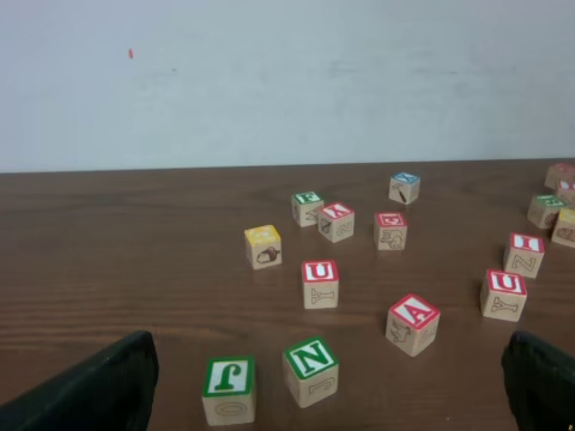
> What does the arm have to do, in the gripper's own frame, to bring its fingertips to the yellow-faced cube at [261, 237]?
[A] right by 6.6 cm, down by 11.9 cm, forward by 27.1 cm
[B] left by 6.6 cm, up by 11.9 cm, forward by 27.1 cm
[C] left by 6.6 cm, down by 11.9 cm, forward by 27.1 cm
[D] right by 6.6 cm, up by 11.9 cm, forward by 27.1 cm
[C]
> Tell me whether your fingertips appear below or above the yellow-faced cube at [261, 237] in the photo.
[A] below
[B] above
[A]
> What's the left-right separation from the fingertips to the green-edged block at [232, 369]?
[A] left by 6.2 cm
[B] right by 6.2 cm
[A]
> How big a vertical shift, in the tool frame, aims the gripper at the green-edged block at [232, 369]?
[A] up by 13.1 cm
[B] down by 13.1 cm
[B]
